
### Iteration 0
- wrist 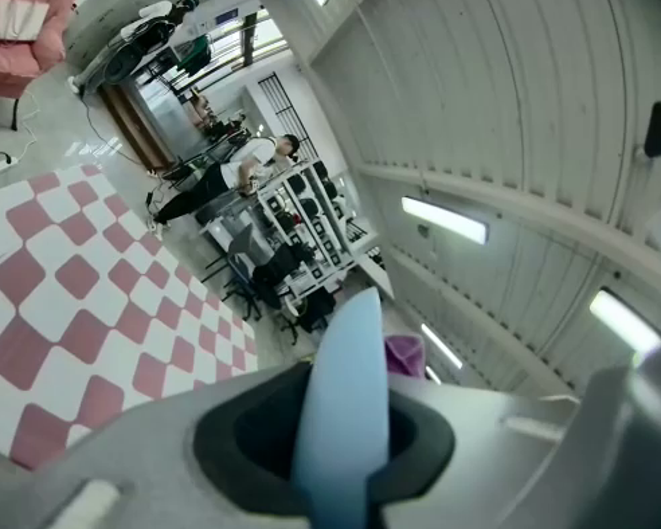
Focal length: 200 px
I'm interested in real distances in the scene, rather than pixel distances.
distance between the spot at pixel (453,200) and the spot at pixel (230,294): 2.84 metres.

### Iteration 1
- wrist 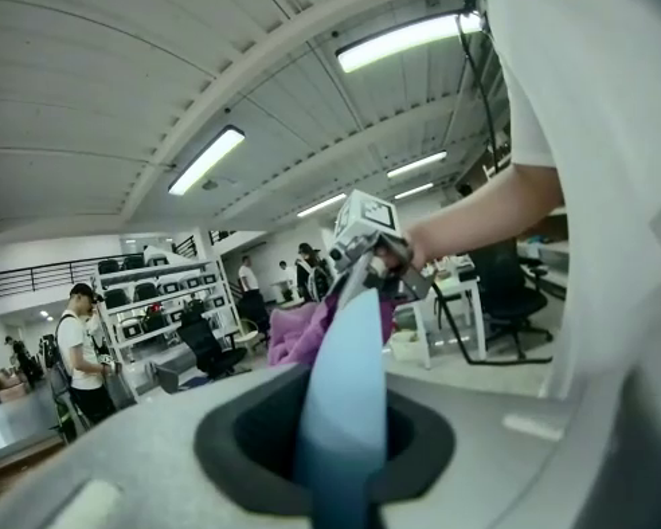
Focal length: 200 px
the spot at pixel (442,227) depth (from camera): 0.29 metres.
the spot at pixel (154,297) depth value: 2.08 metres.

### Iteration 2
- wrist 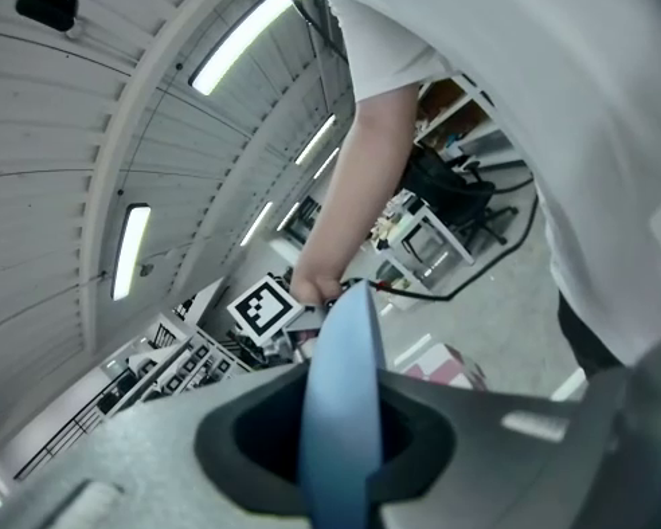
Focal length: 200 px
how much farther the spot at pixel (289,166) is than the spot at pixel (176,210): 2.26 metres.
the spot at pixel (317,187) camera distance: 4.99 metres.
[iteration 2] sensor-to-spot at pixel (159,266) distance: 2.53 metres.
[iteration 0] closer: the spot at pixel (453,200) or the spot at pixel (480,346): The spot at pixel (453,200).
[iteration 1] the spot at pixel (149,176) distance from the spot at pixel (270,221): 3.20 metres.
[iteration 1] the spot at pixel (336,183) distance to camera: 4.34 metres.
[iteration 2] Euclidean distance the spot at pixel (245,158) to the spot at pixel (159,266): 2.15 metres.
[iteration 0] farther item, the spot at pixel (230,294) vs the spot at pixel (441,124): The spot at pixel (230,294).
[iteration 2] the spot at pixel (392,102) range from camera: 0.21 metres.
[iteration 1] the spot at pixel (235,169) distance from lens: 2.63 metres.
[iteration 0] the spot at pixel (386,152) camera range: 2.73 metres.
